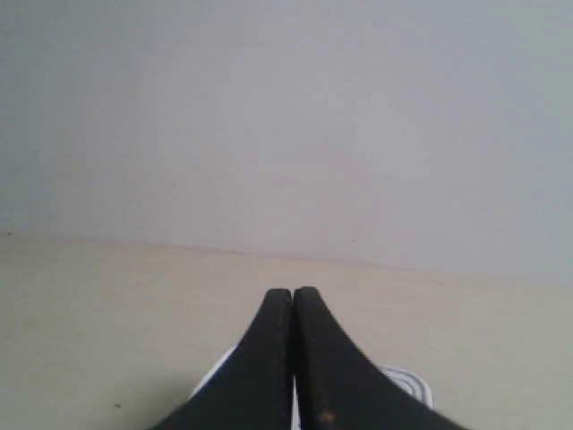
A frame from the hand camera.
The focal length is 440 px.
Prompt: Of the spot at column 159, row 369 and the spot at column 344, row 99, which one is farther from the camera?
Response: the spot at column 344, row 99

Prompt: From where this photo was taken, how far away is the spot at column 209, row 268?
Response: 29.9 inches

Prompt: How much further away from here is the spot at column 274, row 101 than the spot at column 504, row 92?
Response: 3.7 inches

